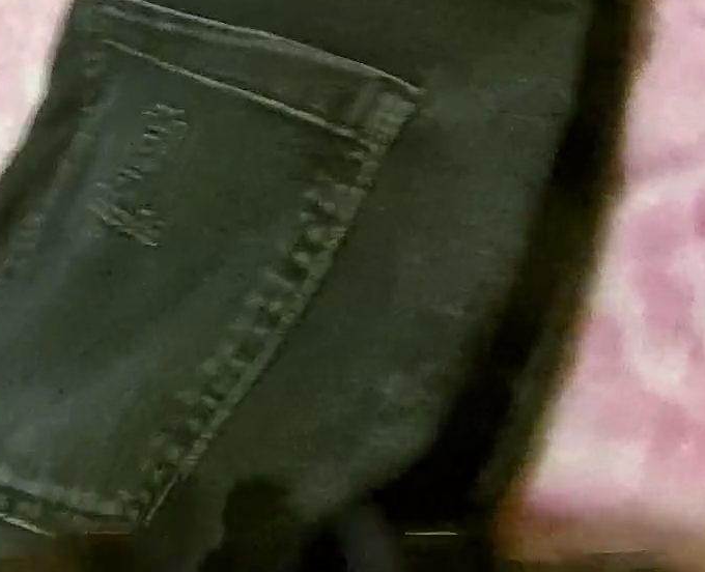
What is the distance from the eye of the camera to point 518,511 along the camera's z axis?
137mm

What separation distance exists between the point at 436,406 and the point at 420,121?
59 millimetres

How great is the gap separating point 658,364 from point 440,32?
0.09 meters

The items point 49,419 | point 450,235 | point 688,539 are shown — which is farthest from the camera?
point 49,419

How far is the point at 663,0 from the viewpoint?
0.473 feet

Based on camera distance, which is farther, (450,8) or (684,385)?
(450,8)

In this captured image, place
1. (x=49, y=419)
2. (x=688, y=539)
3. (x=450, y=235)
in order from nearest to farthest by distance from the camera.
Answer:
(x=688, y=539), (x=450, y=235), (x=49, y=419)

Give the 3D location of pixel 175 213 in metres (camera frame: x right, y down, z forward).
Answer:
(-0.043, -0.018, 0.186)

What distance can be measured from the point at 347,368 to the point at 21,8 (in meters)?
0.27

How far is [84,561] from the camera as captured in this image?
84 mm

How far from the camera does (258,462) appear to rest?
0.471 feet

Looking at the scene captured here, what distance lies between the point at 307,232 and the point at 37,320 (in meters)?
0.09

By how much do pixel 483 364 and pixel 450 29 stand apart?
74 millimetres

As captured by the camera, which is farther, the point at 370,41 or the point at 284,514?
the point at 370,41

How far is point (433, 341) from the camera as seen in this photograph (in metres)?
0.14

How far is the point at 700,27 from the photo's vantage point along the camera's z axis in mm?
138

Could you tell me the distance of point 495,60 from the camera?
157 millimetres

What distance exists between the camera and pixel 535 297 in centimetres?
14.4

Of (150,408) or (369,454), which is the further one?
(150,408)

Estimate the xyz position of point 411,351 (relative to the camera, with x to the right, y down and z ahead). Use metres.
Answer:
(0.011, 0.012, 0.146)

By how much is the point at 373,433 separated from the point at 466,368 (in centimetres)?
2.1

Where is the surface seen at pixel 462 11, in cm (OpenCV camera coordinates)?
(2.6, -6.0, 16.5)

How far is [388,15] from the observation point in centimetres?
17.4
